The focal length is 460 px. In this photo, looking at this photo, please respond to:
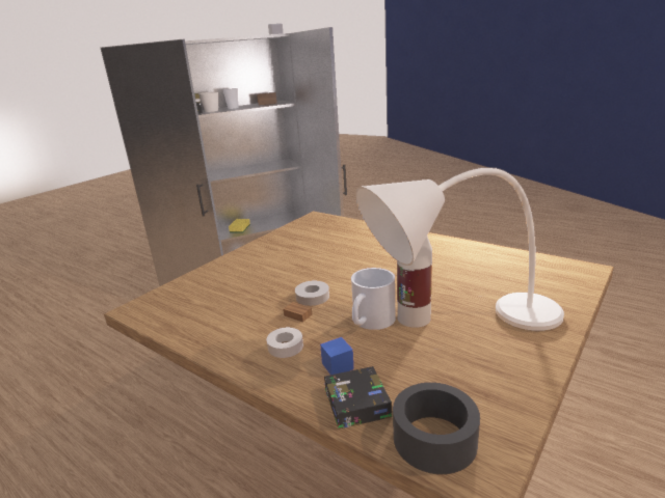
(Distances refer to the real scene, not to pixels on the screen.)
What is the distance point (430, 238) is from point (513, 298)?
353 millimetres

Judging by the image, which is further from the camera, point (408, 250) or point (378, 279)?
point (378, 279)

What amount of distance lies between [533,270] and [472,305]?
0.135m

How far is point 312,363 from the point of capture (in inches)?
29.20

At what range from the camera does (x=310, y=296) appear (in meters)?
0.904

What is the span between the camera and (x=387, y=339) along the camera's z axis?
78.8cm

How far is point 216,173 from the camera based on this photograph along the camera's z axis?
2145mm

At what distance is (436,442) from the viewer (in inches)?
20.59

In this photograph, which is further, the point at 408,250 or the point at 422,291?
the point at 422,291

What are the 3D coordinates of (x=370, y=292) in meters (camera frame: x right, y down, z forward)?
(0.065, 0.074, 0.788)

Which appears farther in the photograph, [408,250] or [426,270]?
[426,270]

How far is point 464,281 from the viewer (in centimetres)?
95.6

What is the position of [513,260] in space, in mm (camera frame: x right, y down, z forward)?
(401, 26, 1027)

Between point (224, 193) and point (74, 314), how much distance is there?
93.0 cm

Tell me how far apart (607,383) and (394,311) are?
1123 millimetres

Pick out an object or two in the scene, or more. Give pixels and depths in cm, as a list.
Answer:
- block (297,311): 86.0 cm
- cube (337,356): 69.8 cm
- box (357,397): 62.5 cm

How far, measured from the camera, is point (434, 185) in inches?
24.52

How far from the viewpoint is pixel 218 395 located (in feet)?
5.252
